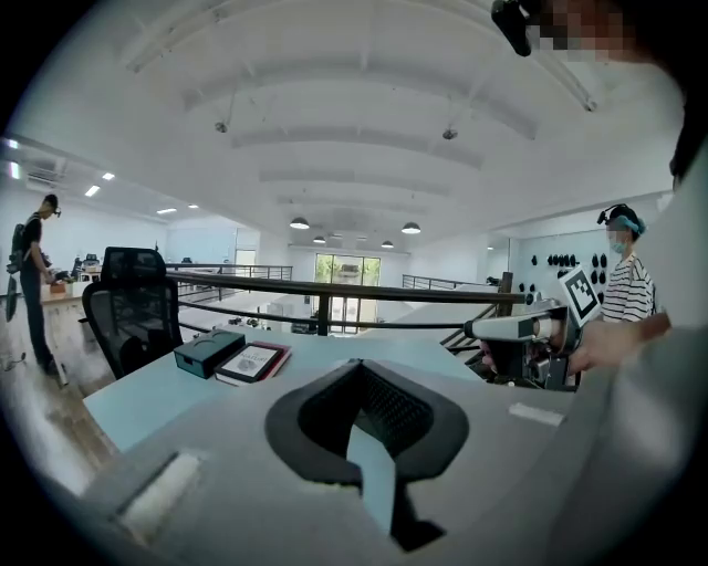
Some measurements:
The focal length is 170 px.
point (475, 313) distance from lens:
2.40 metres
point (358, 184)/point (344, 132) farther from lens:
point (358, 184)
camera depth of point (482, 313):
2.43 metres
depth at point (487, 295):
1.00 metres
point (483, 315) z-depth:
2.43 metres
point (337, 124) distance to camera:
2.41 metres
